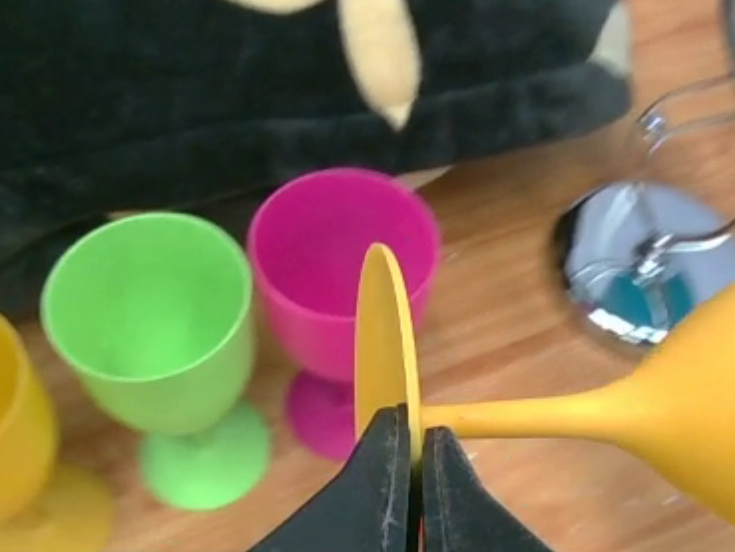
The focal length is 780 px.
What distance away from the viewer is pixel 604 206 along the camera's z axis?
0.559 meters

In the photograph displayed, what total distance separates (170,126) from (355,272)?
4.71 inches

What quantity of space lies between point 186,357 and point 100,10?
0.565 ft

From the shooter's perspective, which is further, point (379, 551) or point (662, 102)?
point (662, 102)

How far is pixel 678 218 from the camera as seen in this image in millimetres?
552

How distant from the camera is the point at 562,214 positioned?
1.822ft

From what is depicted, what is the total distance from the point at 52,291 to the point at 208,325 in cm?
8.9

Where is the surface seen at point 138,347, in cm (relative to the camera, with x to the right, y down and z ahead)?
(-11.4, 3.6, 39.5)

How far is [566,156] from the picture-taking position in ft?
2.020

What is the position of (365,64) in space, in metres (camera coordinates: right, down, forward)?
(0.000, -0.111, 0.422)

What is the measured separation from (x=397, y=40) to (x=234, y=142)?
0.102m

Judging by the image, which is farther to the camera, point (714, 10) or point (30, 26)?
point (714, 10)

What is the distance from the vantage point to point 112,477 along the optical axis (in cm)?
45.3

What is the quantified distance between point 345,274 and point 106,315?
0.116m

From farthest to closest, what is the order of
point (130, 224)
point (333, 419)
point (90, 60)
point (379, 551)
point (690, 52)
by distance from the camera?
point (690, 52) > point (333, 419) > point (90, 60) > point (130, 224) > point (379, 551)

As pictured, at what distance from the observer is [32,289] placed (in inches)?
17.87

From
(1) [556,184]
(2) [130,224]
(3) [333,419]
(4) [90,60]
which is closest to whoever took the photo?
(2) [130,224]

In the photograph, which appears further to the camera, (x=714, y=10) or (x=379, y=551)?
(x=714, y=10)

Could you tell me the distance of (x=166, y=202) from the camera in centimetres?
42.7

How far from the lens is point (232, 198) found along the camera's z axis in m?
0.448

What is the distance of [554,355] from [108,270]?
28.9 centimetres

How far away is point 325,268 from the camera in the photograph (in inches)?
15.47

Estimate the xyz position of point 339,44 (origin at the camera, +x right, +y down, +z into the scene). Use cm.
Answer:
(-1.4, -11.9, 41.5)
